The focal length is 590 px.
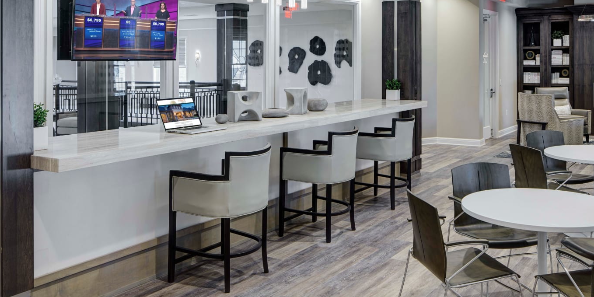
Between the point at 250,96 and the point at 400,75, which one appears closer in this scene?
the point at 250,96

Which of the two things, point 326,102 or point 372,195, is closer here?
point 326,102

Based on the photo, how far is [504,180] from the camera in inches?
141

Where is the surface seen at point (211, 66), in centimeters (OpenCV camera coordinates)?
(-108, -105, 762)

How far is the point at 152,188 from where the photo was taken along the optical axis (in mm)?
3813

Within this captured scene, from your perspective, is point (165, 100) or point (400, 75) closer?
point (165, 100)

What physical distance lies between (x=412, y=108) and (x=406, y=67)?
36.9 inches

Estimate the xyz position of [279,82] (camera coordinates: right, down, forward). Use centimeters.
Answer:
(-24, -93, 840)

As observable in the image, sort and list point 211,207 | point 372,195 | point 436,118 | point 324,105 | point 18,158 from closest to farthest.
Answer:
1. point 18,158
2. point 211,207
3. point 324,105
4. point 372,195
5. point 436,118

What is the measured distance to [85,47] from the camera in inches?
232

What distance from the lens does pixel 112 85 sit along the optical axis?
6563mm

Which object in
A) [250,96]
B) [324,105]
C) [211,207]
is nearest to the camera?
[211,207]

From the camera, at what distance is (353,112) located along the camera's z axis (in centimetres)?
526

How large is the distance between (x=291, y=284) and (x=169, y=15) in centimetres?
394

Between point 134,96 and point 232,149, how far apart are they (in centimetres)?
279

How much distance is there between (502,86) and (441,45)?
6.58ft

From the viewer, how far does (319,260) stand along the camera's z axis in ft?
13.9

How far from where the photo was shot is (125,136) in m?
3.66

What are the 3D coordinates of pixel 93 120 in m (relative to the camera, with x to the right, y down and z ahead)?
(-2.14, -0.30, 6.38)

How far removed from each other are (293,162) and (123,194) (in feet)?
4.77

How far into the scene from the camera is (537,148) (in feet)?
16.6

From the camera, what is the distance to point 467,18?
9.85m

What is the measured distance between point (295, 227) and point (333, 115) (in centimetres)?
101
